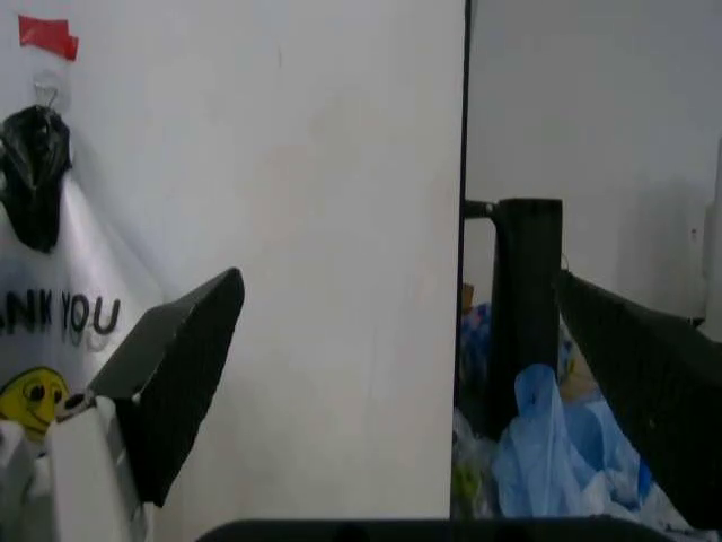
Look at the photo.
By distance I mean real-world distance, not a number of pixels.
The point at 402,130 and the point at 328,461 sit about 35 centimeters from each other.
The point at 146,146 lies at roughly 43 centimeters from the camera.
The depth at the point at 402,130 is 49 centimeters.
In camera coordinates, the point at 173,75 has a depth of 43 centimeters.
